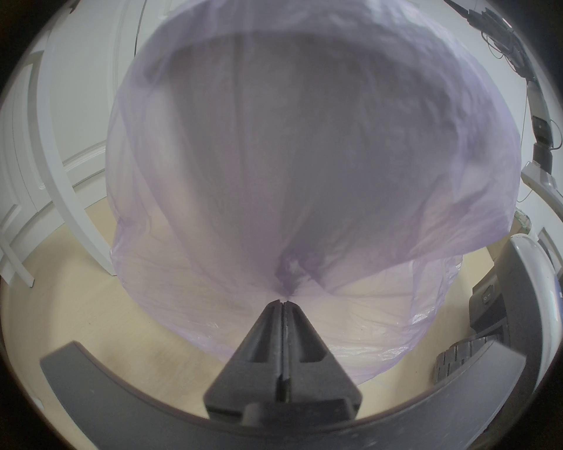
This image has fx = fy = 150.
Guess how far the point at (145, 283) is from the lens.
6.5 in

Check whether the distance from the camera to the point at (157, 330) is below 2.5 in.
nope

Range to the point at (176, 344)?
5.3 in

